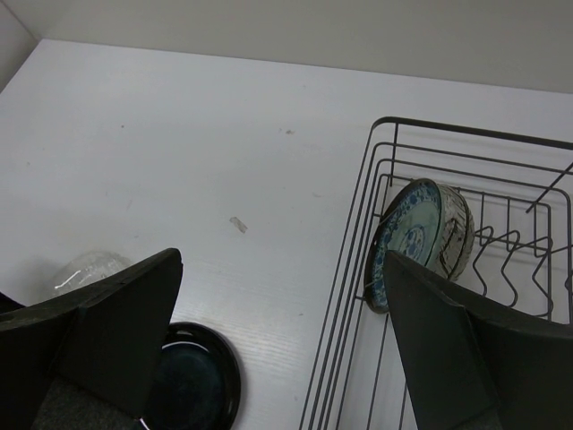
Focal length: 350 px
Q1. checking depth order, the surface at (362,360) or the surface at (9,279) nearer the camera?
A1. The surface at (362,360)

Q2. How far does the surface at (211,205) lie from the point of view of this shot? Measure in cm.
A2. Roughly 50.6 cm

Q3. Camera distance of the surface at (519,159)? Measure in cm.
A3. Roughly 48.3 cm

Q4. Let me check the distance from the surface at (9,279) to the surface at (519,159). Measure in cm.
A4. Roughly 73.5 cm

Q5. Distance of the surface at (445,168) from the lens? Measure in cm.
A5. Roughly 48.9 cm

